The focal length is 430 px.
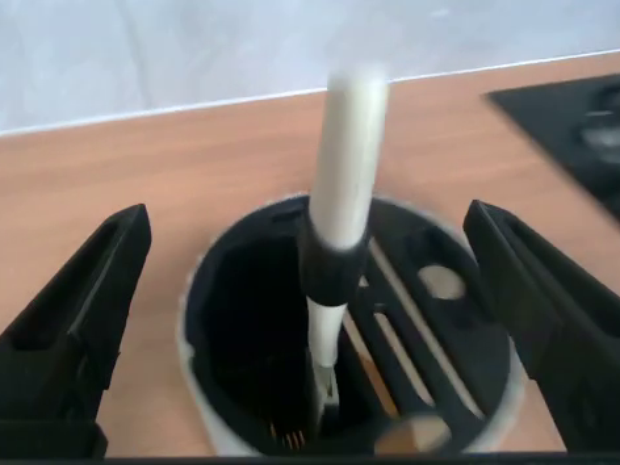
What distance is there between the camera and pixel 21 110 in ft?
1.907

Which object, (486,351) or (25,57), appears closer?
(486,351)

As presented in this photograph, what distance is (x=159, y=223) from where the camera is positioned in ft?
1.561

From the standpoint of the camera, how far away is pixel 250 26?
0.597 meters

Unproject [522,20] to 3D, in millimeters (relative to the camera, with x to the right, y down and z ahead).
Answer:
(354, -356, 739)

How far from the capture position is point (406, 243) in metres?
0.220

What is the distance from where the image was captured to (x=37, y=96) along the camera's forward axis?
22.64 inches

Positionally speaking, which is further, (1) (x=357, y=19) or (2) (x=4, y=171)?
(1) (x=357, y=19)

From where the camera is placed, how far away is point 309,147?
0.597 metres

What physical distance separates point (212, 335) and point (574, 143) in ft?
2.184

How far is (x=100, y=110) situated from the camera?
2.025 feet

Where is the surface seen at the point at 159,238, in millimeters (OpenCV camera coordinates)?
(-167, 6, 462)

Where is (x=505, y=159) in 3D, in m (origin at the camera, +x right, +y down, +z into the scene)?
(0.275, -0.104, 0.625)

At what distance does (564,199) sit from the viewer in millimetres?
576

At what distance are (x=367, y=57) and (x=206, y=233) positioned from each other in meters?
0.412

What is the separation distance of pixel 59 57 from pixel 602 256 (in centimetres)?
72.2

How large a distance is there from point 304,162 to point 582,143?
16.45 inches

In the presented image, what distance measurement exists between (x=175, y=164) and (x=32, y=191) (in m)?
0.177

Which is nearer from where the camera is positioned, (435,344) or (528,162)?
(435,344)

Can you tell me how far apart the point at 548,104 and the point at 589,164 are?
13.9 centimetres

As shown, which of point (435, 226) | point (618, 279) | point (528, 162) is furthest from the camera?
point (528, 162)

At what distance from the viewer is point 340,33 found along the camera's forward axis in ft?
2.123

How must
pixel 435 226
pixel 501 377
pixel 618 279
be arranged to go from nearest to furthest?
pixel 501 377, pixel 435 226, pixel 618 279
